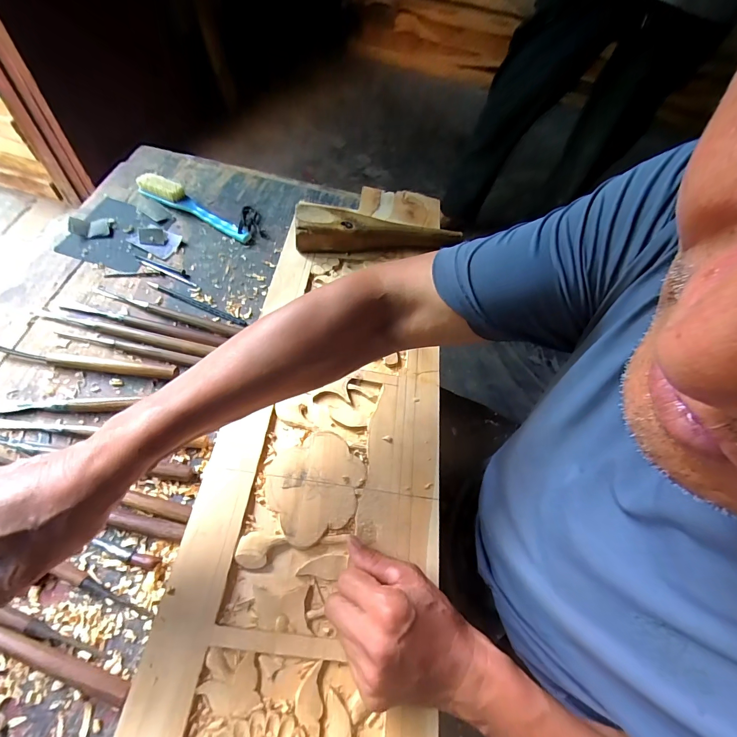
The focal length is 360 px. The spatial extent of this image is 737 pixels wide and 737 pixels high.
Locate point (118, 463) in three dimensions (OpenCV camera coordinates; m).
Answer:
(-0.173, 0.066, 0.247)

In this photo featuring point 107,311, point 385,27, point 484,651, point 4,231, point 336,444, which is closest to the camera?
point 484,651

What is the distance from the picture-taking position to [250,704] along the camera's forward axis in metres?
0.30

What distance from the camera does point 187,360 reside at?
0.49m

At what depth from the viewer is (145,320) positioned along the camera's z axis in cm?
50.8

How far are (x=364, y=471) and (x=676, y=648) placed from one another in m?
0.28

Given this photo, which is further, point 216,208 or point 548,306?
point 216,208

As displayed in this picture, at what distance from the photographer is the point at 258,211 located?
678mm

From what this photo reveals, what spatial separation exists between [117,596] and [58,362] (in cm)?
29.2

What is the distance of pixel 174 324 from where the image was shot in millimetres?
511

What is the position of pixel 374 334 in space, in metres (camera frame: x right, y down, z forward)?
(0.005, -0.029, 0.310)

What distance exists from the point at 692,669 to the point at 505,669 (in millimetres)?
156

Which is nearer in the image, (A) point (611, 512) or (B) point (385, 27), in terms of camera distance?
(A) point (611, 512)

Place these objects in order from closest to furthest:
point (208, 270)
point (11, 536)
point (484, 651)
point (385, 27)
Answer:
point (11, 536), point (484, 651), point (208, 270), point (385, 27)

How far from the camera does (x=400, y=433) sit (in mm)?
435

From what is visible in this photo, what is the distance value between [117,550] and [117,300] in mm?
345

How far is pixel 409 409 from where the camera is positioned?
45.3cm

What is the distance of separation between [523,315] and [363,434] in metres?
0.23

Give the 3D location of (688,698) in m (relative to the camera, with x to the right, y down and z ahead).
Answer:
(0.163, 0.168, 0.181)

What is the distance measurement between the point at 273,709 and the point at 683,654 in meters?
0.30

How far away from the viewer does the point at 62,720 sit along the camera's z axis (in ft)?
1.03

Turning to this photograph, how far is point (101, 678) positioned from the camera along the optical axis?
32.3 cm

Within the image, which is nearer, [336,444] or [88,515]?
[88,515]
